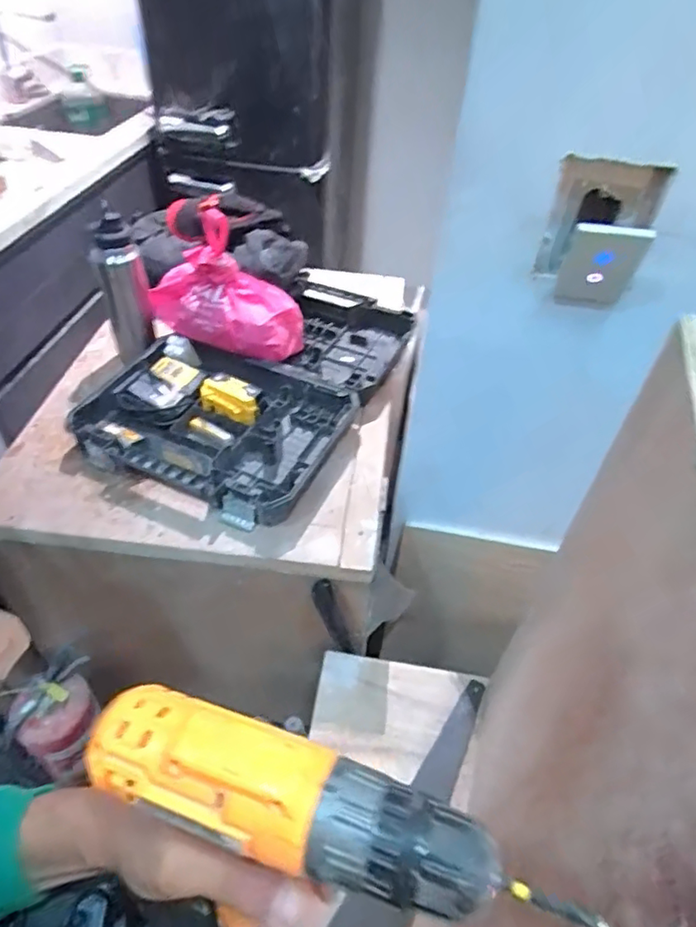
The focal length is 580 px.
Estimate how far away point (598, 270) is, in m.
0.709
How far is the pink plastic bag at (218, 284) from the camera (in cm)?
111.8
